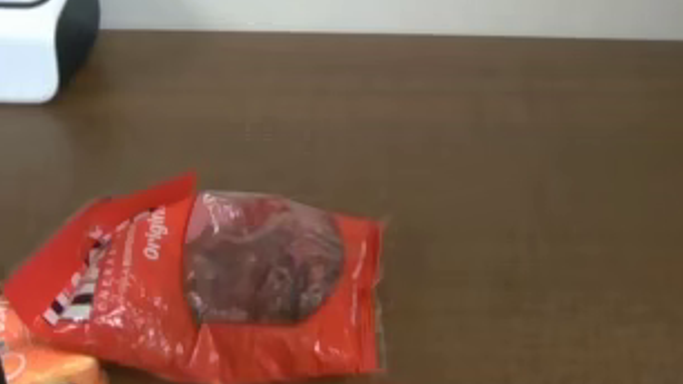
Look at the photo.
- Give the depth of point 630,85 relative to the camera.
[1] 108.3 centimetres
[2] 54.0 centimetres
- 2
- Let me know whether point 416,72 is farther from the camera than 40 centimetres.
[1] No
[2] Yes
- 2
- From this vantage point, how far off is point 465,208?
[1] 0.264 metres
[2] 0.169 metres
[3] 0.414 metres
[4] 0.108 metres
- 3
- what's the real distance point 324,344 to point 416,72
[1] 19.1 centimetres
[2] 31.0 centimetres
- 2
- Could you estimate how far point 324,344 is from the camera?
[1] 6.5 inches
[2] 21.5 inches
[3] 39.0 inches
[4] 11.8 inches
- 4
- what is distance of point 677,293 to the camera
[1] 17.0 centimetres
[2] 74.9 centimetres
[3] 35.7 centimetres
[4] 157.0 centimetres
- 3
